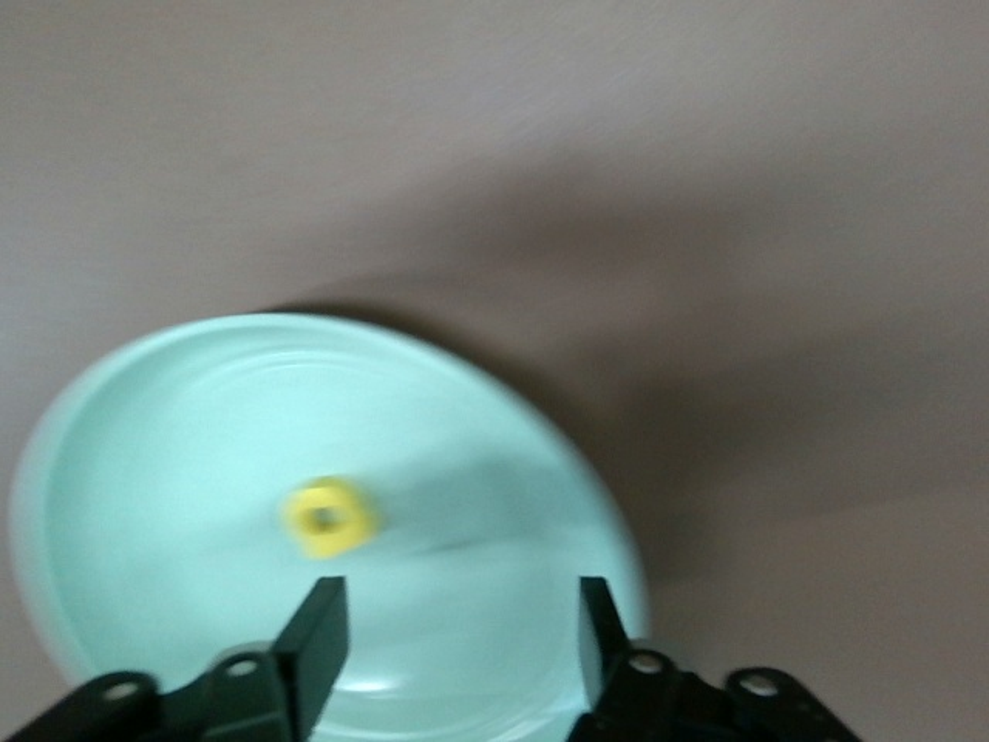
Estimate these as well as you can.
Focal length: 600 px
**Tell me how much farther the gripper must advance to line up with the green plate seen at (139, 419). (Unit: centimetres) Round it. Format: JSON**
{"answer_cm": 3}

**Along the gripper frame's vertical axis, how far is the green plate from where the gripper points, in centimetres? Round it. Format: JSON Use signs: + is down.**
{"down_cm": -5}

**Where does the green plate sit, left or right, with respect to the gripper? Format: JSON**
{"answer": "left"}

